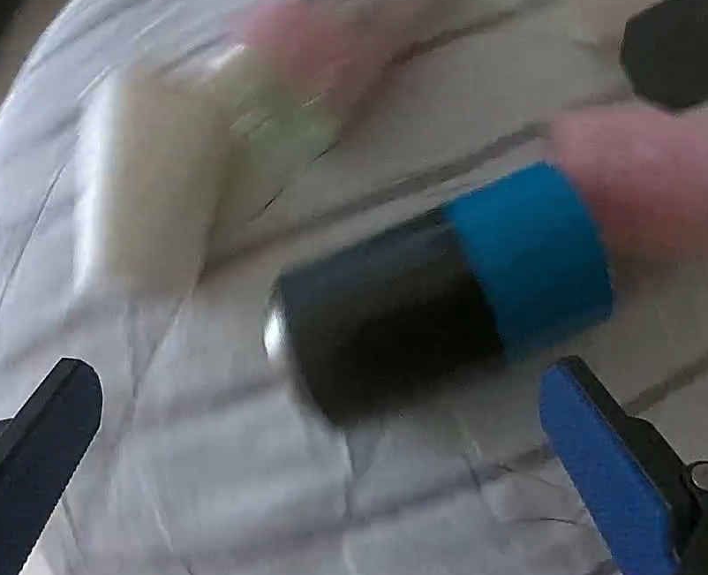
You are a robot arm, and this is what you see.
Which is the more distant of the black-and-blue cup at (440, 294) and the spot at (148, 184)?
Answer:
the spot at (148, 184)
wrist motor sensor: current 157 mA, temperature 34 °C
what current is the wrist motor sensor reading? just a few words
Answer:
157 mA
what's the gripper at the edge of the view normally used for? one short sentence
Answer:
it's used for grabbing and holding things.
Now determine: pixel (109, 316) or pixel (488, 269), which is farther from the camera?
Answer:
pixel (109, 316)
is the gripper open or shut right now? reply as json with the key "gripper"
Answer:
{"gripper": "open"}
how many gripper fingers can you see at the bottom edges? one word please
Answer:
two
